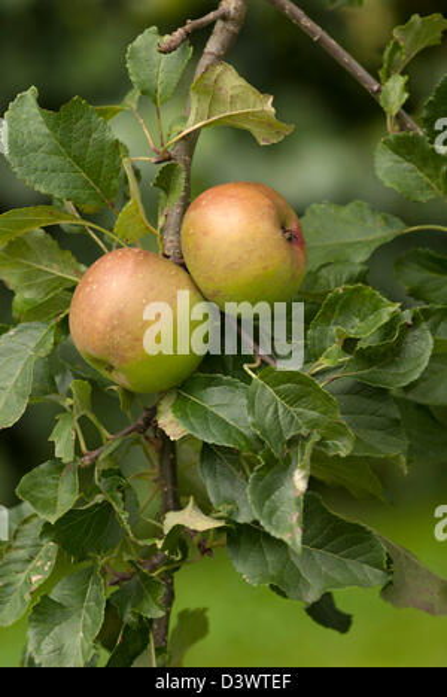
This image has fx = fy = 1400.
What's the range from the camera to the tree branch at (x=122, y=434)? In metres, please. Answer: The camera is 0.710 m from the tree branch at (x=122, y=434).
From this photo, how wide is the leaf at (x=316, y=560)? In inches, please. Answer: About 2.1 in, judging by the image.
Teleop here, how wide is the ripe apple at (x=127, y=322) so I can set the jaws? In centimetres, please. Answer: Approximately 6.9 cm.
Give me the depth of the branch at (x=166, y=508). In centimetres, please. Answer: About 74.3 cm.
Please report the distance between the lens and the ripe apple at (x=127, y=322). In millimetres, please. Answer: It's about 662 mm away.
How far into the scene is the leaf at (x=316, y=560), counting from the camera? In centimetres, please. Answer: Approximately 68.3 cm.
